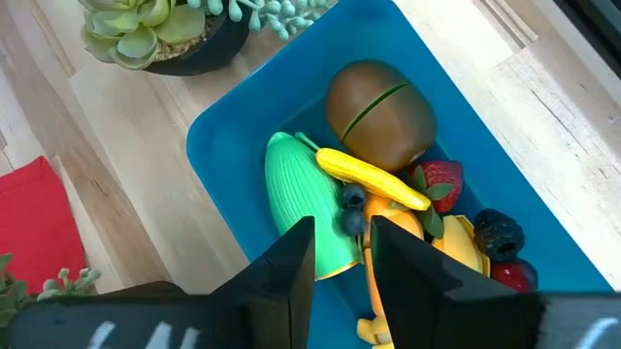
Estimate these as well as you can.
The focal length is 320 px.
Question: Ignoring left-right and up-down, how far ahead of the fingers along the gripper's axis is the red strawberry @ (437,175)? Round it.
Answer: 0.06 m

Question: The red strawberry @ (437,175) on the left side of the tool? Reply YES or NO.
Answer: NO

